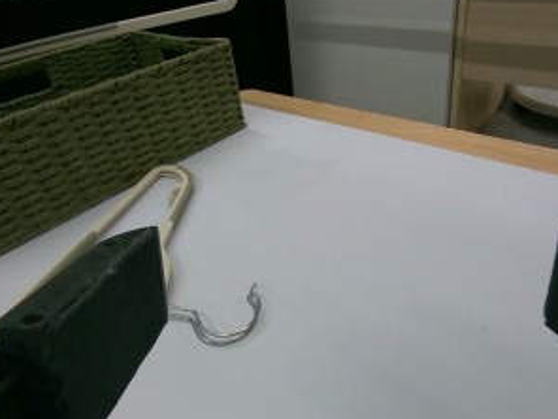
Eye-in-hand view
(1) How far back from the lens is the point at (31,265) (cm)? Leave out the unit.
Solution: 41.0
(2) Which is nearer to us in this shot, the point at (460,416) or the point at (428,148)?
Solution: point at (460,416)
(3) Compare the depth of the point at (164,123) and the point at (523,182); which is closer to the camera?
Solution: point at (523,182)
